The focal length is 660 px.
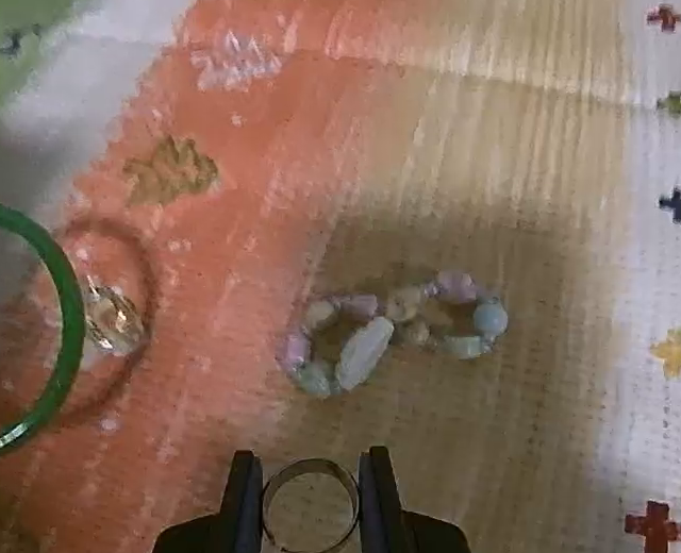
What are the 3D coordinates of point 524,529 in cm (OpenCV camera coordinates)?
(5.1, 6.8, 16.5)

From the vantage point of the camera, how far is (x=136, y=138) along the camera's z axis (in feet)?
0.864

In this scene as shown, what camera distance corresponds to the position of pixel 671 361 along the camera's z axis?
185 mm

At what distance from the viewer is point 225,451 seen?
18.7 centimetres

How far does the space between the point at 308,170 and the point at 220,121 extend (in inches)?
1.91

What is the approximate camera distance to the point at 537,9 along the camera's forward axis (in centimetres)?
28.2

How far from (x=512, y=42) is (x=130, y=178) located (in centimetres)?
17.3

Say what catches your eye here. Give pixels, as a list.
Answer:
- small metal ring [310, 524]
- beaded bracelet [398, 331]

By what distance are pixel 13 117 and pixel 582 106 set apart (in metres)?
0.259

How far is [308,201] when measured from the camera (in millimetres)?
234

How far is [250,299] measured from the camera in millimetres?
215

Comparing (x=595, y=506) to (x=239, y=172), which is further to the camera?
(x=239, y=172)

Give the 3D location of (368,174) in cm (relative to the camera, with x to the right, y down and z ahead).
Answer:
(1.0, -3.7, 23.7)

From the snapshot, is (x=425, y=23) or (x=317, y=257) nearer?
(x=317, y=257)

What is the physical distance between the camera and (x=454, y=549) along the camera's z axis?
0.278 feet

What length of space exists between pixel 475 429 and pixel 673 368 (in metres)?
0.066

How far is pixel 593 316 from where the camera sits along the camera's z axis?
7.80 inches

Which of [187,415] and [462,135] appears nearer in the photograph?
[187,415]
